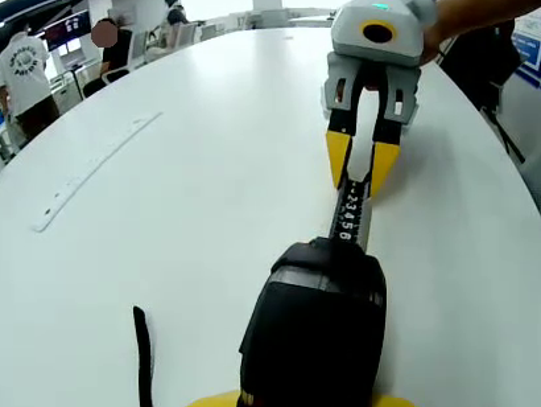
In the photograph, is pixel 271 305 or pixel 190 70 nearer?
pixel 271 305

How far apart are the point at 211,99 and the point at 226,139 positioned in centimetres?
17.5

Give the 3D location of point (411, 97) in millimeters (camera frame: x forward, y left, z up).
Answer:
(222, -122, 103)

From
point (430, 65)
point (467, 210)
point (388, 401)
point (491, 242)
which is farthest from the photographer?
point (430, 65)

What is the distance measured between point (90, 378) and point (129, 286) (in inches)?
3.14

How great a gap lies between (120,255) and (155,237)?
0.119ft

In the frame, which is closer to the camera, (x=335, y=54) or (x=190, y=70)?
(x=335, y=54)

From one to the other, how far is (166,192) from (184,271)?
0.108m

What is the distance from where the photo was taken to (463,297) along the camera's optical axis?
15.4 centimetres

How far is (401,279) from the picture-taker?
0.568 feet

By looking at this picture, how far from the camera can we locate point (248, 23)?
443.9 centimetres

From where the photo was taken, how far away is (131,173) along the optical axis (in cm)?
32.3

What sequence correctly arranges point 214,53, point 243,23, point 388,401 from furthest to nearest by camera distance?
1. point 243,23
2. point 214,53
3. point 388,401

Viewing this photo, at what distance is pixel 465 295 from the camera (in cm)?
15.5

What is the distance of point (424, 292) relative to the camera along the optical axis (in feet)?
0.532

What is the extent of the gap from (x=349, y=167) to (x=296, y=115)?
0.471 feet

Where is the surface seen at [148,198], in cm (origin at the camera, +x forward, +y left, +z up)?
(27.6, 12.8, 0.9)

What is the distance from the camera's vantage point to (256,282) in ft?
0.611

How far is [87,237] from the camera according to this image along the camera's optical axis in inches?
9.78

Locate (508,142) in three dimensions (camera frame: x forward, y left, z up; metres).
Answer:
(1.709, -1.944, 0.646)

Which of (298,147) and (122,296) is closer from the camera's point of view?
(122,296)

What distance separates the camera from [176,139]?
0.372m

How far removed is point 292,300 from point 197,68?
816 millimetres
